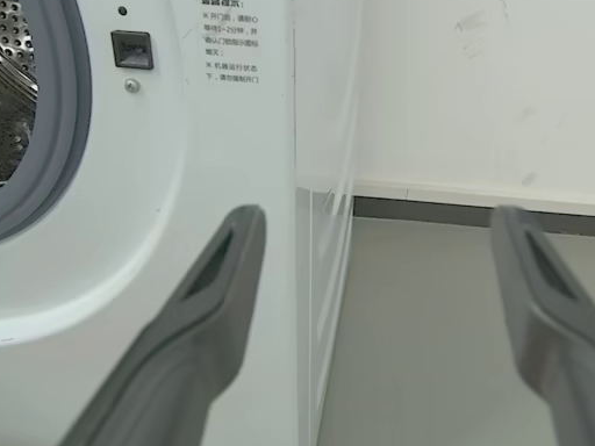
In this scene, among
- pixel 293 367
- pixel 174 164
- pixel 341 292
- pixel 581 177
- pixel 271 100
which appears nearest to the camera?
pixel 271 100

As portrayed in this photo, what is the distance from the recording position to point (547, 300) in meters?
0.085

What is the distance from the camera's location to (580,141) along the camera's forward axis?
2.968ft

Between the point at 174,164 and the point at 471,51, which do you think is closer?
the point at 174,164

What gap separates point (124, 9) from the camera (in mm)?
332

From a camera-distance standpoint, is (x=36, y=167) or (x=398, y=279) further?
(x=398, y=279)

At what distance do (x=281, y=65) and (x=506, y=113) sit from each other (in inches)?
27.62

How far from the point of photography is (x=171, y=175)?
1.229 ft

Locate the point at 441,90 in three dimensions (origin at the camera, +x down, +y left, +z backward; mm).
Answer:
(-221, -236, -918)

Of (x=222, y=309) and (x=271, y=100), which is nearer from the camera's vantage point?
(x=222, y=309)

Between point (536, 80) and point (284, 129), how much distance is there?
0.686 metres

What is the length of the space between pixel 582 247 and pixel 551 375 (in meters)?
0.991

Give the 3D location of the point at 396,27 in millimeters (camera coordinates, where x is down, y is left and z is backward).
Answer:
(-310, -156, -881)

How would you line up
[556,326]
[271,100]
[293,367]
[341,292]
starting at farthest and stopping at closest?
[341,292] > [293,367] > [271,100] > [556,326]

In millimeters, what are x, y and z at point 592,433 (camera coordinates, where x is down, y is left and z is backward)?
(27, -38, -71)

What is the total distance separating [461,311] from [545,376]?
793 mm

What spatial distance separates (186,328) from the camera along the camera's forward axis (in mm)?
85

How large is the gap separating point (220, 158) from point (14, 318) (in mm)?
252

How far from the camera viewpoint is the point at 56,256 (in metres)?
0.451

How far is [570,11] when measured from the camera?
2.641 feet

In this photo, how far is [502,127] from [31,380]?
0.757 m

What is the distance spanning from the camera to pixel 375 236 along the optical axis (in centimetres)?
101.8

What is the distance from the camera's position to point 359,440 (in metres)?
0.669
